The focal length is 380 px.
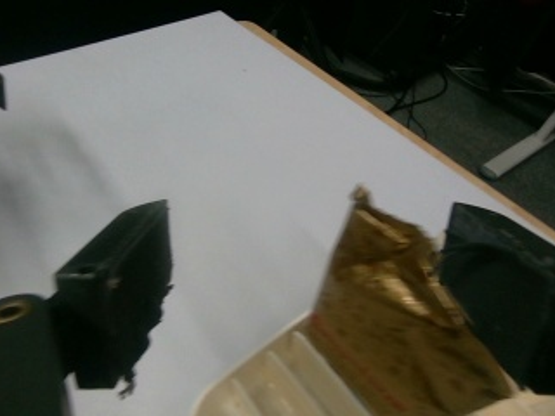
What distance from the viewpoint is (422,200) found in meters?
0.417

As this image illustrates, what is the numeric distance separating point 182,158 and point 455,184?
31.3 cm

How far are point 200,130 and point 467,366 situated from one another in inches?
15.14

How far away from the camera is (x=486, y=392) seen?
14.9 centimetres

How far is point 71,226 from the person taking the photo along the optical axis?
13.89 inches

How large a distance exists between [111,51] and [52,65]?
0.083 m

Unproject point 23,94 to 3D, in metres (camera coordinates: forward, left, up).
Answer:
(0.470, 0.324, 0.145)

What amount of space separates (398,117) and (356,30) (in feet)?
1.300

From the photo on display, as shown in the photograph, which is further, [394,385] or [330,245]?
[330,245]

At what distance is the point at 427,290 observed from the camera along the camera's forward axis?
0.151 metres

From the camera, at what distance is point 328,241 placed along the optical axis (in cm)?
37.0

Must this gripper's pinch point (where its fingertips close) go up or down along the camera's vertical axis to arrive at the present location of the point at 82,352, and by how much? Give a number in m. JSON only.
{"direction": "down", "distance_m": 0.020}

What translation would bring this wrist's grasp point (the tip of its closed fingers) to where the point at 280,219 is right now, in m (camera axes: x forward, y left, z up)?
(0.270, 0.004, -0.005)

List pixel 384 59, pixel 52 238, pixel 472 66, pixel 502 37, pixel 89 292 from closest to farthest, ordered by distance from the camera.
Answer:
pixel 89 292, pixel 52 238, pixel 384 59, pixel 502 37, pixel 472 66

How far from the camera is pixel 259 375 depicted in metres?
0.249

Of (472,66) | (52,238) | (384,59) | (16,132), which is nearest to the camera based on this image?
(52,238)

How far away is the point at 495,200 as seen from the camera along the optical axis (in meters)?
0.427

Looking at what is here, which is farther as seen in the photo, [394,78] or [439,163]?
[394,78]

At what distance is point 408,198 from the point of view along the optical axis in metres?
0.416

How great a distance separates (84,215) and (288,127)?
25.7 cm

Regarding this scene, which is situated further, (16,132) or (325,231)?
(16,132)

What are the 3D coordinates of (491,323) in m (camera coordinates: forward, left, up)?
(0.080, -0.045, -0.024)

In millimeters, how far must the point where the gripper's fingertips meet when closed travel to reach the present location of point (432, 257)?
65

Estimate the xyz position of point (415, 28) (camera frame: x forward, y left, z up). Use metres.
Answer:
(1.491, -0.543, 0.708)

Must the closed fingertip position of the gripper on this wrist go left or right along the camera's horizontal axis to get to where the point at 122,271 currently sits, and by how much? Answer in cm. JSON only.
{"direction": "left", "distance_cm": 3.4}

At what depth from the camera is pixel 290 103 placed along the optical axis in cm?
51.0

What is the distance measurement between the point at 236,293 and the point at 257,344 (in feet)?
0.154
